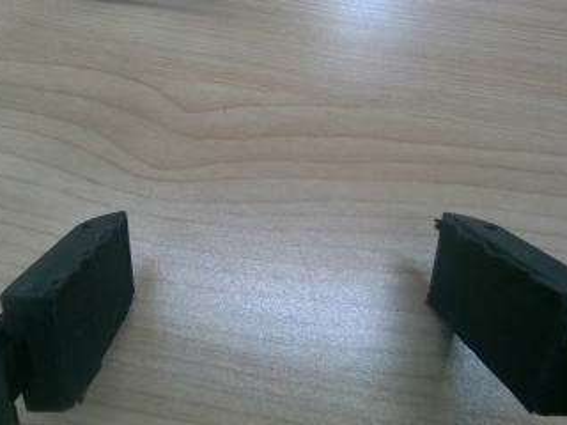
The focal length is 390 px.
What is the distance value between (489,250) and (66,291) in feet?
0.25

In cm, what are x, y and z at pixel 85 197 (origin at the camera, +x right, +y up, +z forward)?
(-6.1, 0.5, 11.3)

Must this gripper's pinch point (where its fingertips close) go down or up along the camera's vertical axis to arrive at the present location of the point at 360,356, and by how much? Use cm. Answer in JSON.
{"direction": "down", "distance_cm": 3.0}

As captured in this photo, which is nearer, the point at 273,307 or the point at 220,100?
the point at 273,307

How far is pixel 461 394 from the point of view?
0.318ft

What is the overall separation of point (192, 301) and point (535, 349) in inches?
2.93

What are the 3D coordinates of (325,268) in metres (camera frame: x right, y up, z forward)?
(0.011, -0.016, 0.109)

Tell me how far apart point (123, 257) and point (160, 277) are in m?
0.02

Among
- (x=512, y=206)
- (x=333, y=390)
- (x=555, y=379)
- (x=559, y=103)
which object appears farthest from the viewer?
(x=559, y=103)

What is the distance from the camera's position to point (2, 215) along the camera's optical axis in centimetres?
10.8

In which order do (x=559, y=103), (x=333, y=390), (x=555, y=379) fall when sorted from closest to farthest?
(x=555, y=379) < (x=333, y=390) < (x=559, y=103)

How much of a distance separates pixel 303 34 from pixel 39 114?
0.338ft

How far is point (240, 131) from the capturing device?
0.424 feet

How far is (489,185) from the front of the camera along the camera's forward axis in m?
0.13

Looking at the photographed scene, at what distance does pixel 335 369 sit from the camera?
3.82 inches

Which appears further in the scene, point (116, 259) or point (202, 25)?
point (202, 25)

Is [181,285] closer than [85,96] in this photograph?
Yes

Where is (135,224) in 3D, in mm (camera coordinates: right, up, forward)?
(-44, -3, 111)

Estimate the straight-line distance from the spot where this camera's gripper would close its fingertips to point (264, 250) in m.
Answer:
0.007

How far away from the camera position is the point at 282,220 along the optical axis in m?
0.12

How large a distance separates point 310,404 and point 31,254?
0.283ft

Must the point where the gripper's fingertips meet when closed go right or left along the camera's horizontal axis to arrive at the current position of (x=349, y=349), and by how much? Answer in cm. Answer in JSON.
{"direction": "right", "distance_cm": 1.8}

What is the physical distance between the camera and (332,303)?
4.12 inches

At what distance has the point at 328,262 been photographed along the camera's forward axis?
11.0 cm

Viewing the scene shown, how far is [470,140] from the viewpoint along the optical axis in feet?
0.44

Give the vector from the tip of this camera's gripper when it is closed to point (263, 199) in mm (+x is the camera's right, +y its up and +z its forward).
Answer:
(-5, 10, 5)

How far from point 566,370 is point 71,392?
0.263ft
